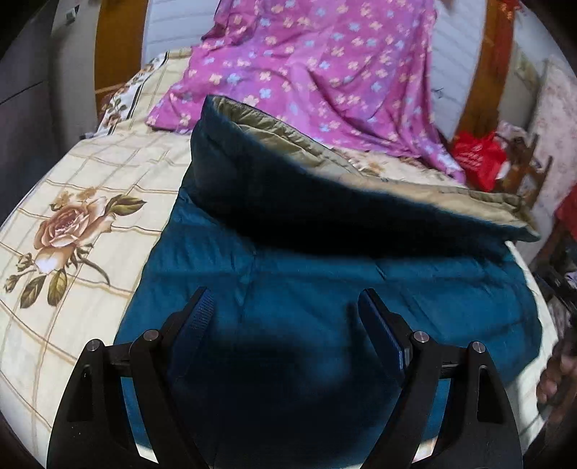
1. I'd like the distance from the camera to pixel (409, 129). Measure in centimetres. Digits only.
80.1
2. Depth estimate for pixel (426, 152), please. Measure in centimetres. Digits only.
79.0
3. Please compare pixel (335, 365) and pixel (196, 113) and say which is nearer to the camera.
pixel (335, 365)
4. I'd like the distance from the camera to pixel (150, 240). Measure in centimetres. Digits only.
24.9
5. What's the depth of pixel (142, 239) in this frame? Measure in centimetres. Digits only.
24.8
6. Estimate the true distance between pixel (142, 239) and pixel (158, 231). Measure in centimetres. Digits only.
2.5
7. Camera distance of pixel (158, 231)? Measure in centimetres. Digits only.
26.3
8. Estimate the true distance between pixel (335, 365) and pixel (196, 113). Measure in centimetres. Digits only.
63.1
